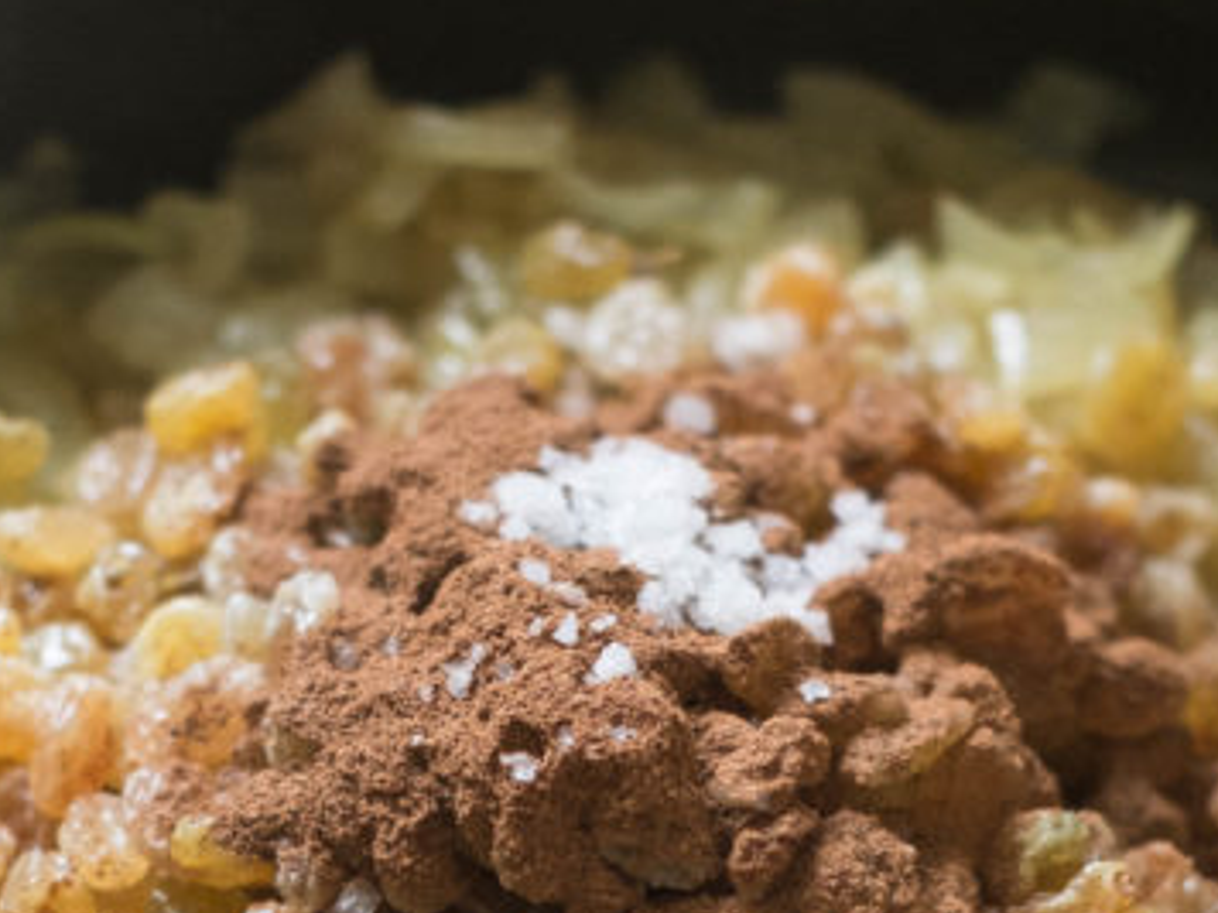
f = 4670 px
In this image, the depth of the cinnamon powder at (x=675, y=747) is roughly 17.4 in.
